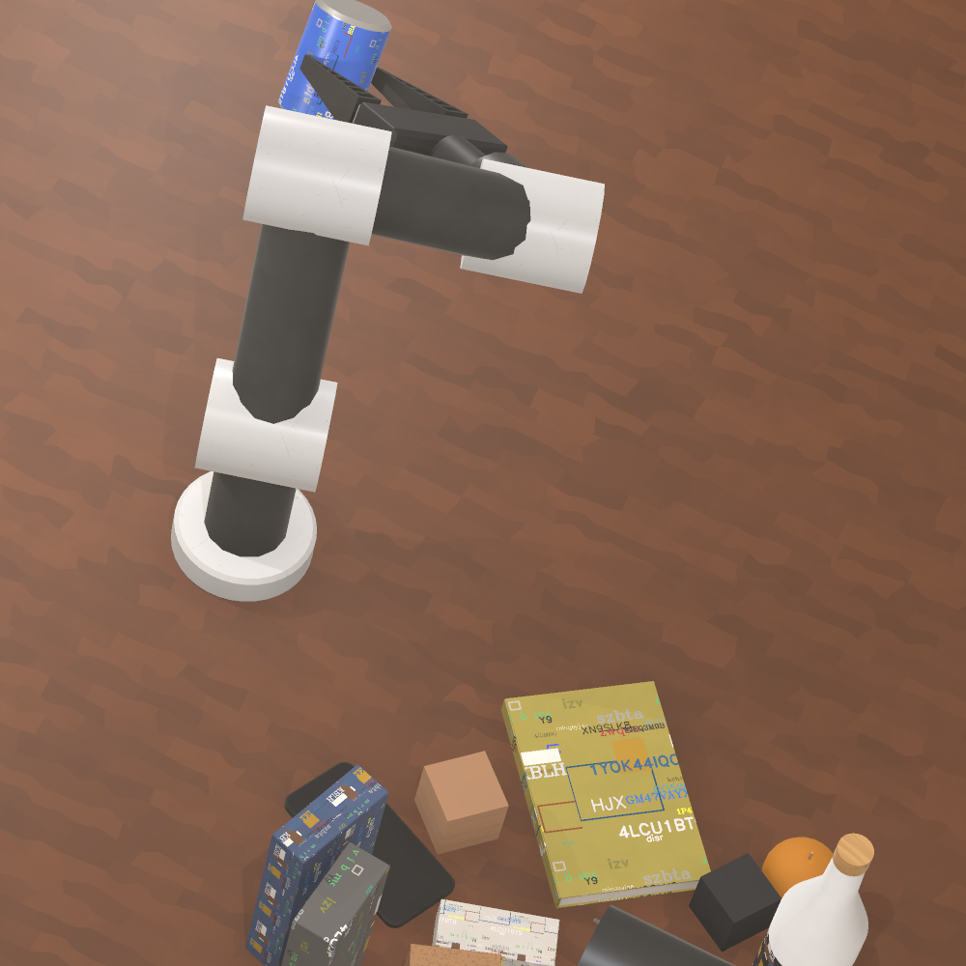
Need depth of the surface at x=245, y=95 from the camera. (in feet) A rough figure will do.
14 ft.
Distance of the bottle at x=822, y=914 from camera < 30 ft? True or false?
True.
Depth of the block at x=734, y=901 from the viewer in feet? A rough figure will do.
12 ft.
